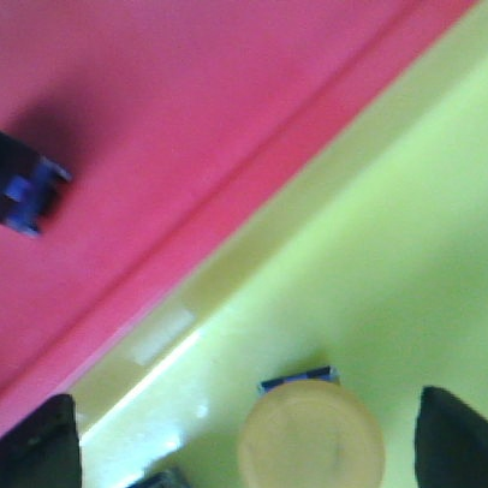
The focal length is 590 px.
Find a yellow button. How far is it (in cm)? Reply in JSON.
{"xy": [311, 451], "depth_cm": 15.2}
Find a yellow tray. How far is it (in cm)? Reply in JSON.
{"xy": [450, 251], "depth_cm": 22.9}
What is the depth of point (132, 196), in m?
0.242
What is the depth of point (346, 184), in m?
0.233
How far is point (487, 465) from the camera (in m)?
0.086
